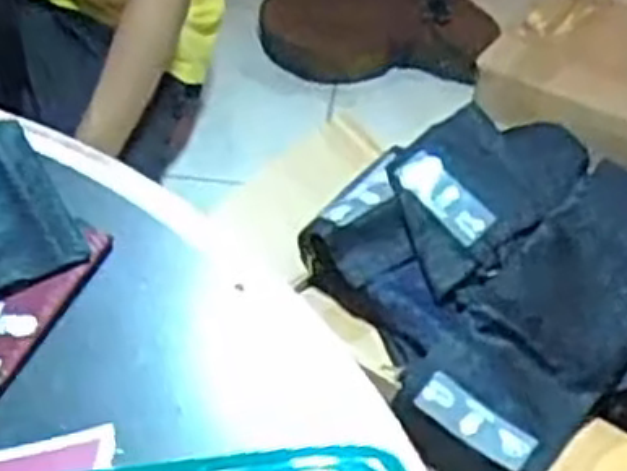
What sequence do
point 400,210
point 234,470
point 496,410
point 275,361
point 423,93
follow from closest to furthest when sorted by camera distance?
point 234,470
point 275,361
point 496,410
point 400,210
point 423,93

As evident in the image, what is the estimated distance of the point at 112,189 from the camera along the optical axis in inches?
25.43

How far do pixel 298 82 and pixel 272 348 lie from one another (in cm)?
99.9

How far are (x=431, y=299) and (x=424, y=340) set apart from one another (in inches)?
1.99

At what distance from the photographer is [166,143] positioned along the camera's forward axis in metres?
1.395

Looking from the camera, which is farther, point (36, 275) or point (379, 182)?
point (379, 182)

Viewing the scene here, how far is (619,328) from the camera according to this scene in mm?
974

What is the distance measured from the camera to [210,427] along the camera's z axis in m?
0.530

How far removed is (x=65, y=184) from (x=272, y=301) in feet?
0.487

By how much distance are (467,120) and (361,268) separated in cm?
18.4

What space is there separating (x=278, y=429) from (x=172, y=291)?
101 mm

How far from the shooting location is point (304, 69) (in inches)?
60.59

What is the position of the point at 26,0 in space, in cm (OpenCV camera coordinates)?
(-34.7, -28.3, 131.1)

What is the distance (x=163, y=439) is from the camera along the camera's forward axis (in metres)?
0.521

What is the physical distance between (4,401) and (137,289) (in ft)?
0.312

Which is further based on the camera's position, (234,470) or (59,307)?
(59,307)

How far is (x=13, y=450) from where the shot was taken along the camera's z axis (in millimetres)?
508

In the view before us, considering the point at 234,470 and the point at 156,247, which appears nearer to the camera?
the point at 234,470

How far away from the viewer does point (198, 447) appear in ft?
1.720

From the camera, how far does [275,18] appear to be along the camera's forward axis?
1578 mm

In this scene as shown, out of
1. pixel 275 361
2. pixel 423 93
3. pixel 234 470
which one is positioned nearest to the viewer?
pixel 234 470

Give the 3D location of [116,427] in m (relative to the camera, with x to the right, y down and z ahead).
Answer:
(-0.097, 0.095, 0.519)

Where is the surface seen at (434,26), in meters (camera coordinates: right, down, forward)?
(0.171, -0.296, 1.573)
